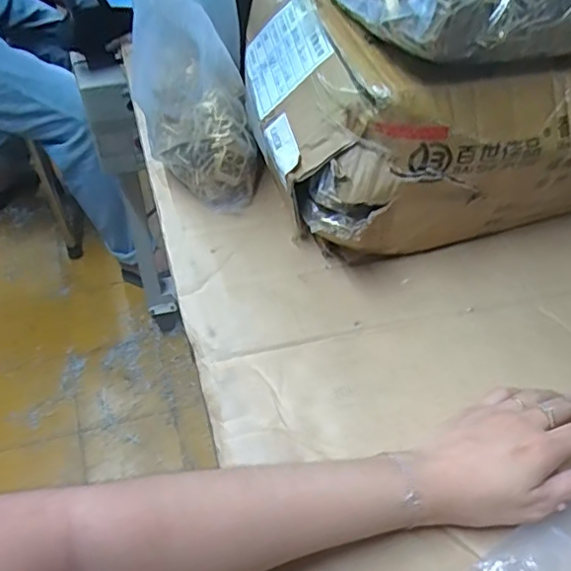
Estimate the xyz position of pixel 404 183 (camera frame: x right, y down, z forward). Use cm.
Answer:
(9.2, -7.6, 46.8)

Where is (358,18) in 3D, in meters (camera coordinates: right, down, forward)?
(0.054, -0.201, 0.473)

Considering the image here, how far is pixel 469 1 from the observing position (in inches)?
15.91

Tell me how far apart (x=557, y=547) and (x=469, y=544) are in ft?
0.170

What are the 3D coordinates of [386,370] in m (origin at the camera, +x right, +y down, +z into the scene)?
(0.078, 0.068, 0.454)

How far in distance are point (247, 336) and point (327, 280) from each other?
94 mm

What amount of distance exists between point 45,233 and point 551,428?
1460 mm

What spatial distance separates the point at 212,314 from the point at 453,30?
26.7 cm

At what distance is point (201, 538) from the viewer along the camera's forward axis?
279 mm

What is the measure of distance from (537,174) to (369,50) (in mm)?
167

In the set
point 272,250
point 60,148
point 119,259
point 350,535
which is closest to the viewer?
point 350,535

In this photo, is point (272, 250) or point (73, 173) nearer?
point (272, 250)

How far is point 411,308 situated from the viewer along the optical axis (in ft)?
1.636

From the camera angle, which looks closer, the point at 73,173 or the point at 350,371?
the point at 350,371

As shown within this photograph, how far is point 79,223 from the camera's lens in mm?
1479

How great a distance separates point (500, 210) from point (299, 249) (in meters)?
0.177

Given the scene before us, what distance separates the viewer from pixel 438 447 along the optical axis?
378mm

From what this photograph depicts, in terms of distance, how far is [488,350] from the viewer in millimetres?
475

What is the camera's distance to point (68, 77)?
1.071m

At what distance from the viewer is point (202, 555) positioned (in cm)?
27.8

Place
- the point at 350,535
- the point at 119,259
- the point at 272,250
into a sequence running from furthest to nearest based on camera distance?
the point at 119,259 > the point at 272,250 > the point at 350,535

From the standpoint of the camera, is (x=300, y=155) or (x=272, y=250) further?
(x=272, y=250)

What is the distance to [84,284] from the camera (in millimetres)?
1433
